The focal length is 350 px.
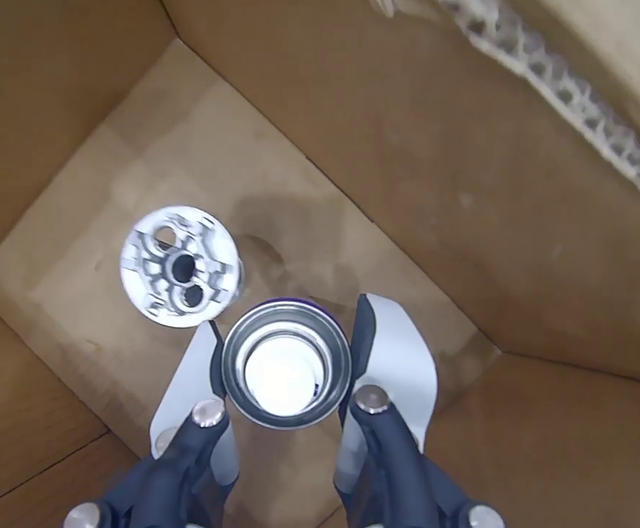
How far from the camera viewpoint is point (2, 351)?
0.203 metres

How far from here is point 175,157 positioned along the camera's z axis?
23.6 cm

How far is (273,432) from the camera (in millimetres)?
217

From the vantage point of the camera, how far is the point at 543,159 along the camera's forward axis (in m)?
0.095

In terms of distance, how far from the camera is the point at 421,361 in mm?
92

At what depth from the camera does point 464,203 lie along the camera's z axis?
138mm

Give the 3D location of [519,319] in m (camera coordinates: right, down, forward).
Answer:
(0.097, 0.029, 0.174)

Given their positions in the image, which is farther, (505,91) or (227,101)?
(227,101)

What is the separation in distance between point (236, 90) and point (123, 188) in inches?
3.89

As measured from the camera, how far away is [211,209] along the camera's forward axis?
0.233 m

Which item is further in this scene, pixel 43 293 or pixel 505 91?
pixel 43 293

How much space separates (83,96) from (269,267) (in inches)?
5.93

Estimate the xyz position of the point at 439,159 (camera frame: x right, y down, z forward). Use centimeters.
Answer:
(4.1, -3.5, 13.0)

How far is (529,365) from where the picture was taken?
0.191 metres

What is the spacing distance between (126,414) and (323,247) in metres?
0.171

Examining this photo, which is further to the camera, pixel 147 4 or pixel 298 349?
pixel 147 4

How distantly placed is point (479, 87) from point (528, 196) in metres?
0.036

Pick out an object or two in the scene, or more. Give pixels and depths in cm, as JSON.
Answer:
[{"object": "box", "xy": [427, 143], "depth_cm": 12.8}, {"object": "can", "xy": [286, 370], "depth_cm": 9.5}]
